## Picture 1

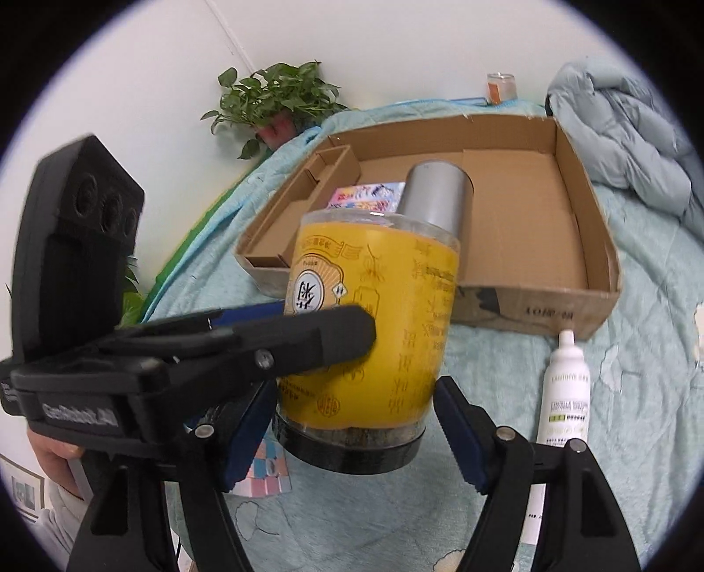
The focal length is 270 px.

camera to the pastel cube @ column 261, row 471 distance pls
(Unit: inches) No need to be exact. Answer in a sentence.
From where the picture was taken, the pastel cube @ column 261, row 471 is about 8 in away.
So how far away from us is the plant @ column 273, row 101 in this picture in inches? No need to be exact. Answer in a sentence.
The depth of the plant @ column 273, row 101 is 25 in.
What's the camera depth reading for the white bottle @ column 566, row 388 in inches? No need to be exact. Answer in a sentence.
In camera coordinates, the white bottle @ column 566, row 388 has a depth of 6 in.
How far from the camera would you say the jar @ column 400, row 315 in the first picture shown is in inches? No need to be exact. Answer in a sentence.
The jar @ column 400, row 315 in the first picture shown appears at a camera distance of 4 in.
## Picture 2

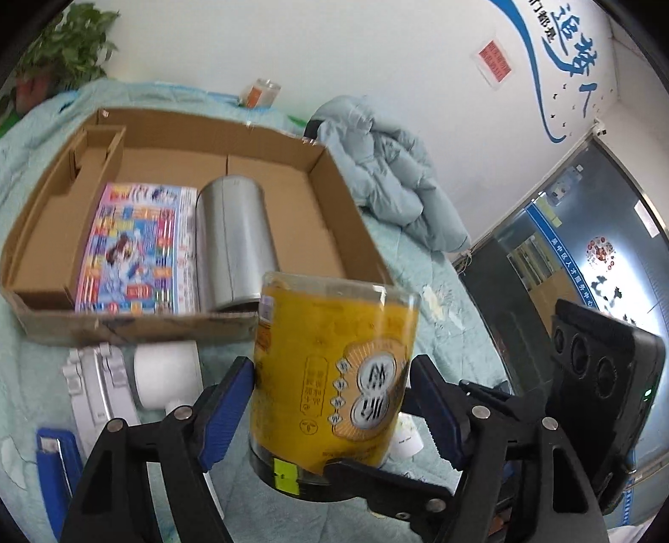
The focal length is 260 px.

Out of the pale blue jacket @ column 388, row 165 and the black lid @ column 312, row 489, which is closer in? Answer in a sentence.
From the camera's viewpoint, the closer of the pale blue jacket @ column 388, row 165 and the black lid @ column 312, row 489 is the black lid.
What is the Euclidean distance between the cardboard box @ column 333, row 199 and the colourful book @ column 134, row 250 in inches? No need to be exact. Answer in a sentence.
The distance from the cardboard box @ column 333, row 199 to the colourful book @ column 134, row 250 is 13 in.
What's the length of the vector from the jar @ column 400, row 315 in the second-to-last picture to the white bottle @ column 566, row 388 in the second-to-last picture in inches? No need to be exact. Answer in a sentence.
The estimated distance from the white bottle @ column 566, row 388 in the second-to-last picture to the jar @ column 400, row 315 in the second-to-last picture is 6 in.
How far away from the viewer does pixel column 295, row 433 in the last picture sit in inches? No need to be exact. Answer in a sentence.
Pixel column 295, row 433 in the last picture sits 3 in from the camera.
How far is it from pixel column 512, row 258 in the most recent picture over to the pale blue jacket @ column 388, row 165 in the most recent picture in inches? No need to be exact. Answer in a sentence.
The Euclidean distance from pixel column 512, row 258 in the most recent picture to the pale blue jacket @ column 388, row 165 in the most recent picture measures 87 in.
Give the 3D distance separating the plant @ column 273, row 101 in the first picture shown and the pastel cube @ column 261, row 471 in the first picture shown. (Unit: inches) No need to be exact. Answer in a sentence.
The distance of the plant @ column 273, row 101 in the first picture shown from the pastel cube @ column 261, row 471 in the first picture shown is about 35 in.
